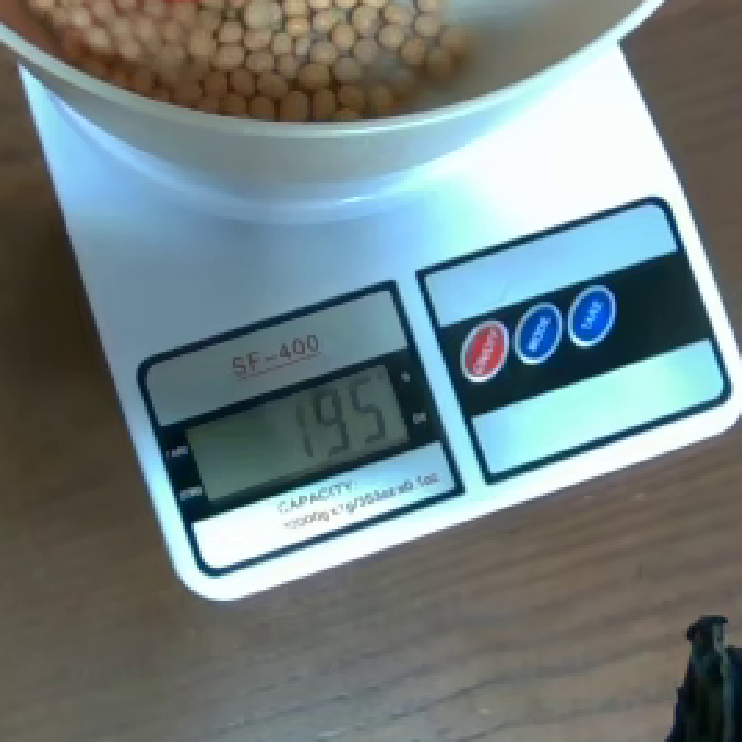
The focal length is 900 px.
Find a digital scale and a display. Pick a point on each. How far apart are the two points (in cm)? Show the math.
Digital scale: at (424, 341), depth ≈ 22.3 cm
Display: at (333, 422), depth ≈ 22.0 cm
Gap across the image ≈ 3.0 cm
Depth gap = 22.3 − 22.0 = 0.3 cm
Straight-line distance = √(gap across the image² + depth gap²) = √(3.0² + 0.3²) = 3.0 cm
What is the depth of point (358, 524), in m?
0.219
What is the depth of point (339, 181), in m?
0.185
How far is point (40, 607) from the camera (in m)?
0.229
